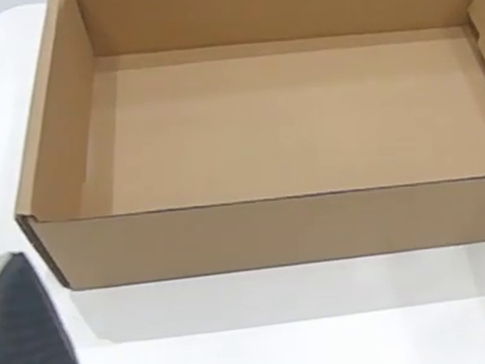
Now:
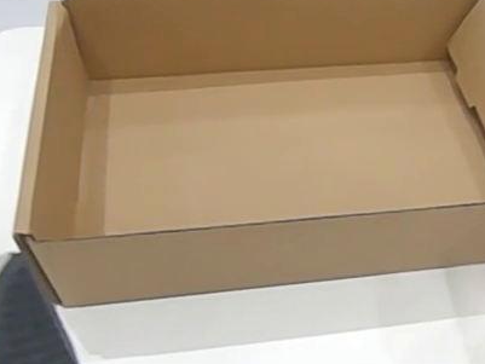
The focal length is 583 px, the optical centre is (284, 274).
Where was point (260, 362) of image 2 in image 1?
[274, 345]
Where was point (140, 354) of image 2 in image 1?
[152, 338]
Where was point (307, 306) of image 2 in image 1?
[323, 286]
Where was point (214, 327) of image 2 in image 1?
[226, 309]
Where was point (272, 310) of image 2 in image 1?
[286, 290]
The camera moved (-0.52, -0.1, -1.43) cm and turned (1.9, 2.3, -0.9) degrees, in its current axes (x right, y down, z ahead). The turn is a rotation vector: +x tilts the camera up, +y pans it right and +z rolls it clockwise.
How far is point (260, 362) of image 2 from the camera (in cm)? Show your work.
Match in image 1: (274, 345)
Lens distortion: small
With the camera's turn undone = (274, 345) rotated by (-1.9, -2.3, 0.9) degrees = (249, 364)
Parallax in x = 249 − 260 = -11 px
Pixels from centre = 249 − 284 = -35 px
Depth = (focal length × move right − pixels from centre × move ahead) ÷ parallax = (583 × (-0.52) − (-35) × (-1.43)) ÷ (-11) = (-303.16 − 50.05) ÷ (-11) = -353.21 ÷ (-11) = 32.1 cm
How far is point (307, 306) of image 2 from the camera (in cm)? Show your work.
Match in image 1: (323, 286)
Lens distortion: small
With the camera's turn undone = (323, 286) rotated by (-1.9, -2.3, 0.9) degrees = (299, 306)
Parallax in x = 299 − 307 = -8 px, too small to triangulate
Depth ≈ 33.9 cm
